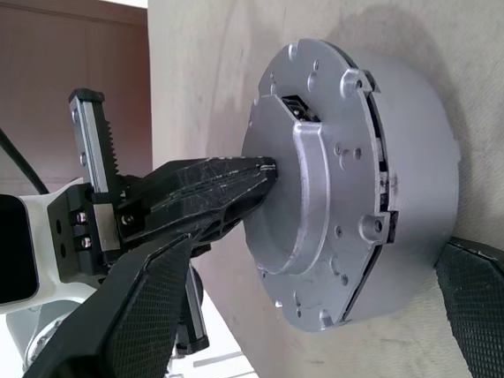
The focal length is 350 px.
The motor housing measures 55 mm across.
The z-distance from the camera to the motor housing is 81 mm.
